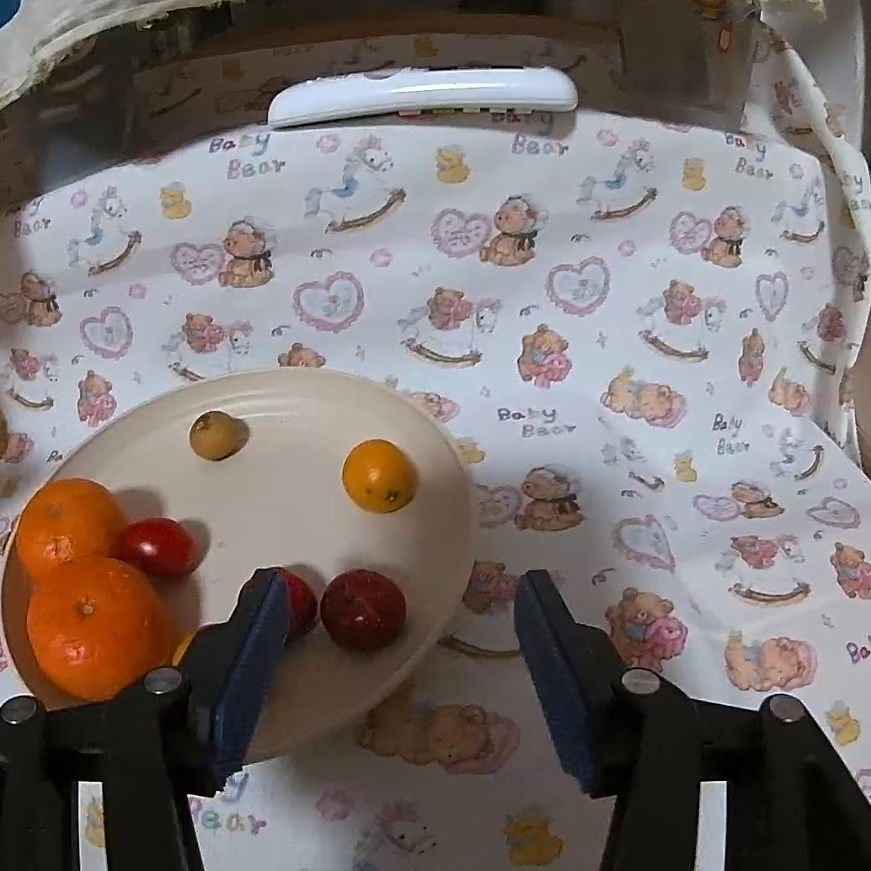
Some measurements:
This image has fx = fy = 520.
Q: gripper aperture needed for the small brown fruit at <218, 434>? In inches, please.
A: Approx. 1.0 in
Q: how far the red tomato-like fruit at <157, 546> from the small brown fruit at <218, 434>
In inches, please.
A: Approx. 2.8 in
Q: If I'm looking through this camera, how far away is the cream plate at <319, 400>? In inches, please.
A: Approx. 9.7 in
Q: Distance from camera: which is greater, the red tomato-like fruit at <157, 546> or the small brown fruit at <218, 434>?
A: The small brown fruit
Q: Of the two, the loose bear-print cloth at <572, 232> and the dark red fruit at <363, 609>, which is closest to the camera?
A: The dark red fruit
